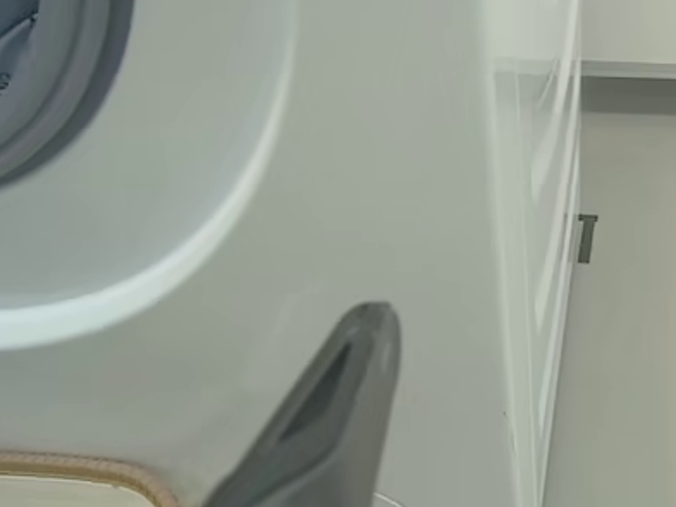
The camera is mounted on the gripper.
the depth at the spot at (14,210)?
A) 0.141 meters B) 0.419 meters C) 0.243 meters
B
For the spot at (208,360) and the spot at (379,382), which is farther from the camera?
A) the spot at (379,382) B) the spot at (208,360)
B
If I'm looking through this camera, how far away is the spot at (112,468)?
A) 0.470 meters B) 1.001 meters
A
Looking at this photo, what's the depth of the spot at (338,157)?
A) 0.039 meters B) 0.080 meters C) 0.163 meters D) 0.332 meters
D
I need to know which of the spot at (255,201) and the spot at (642,61) is farther from the camera.
A) the spot at (255,201) B) the spot at (642,61)
B
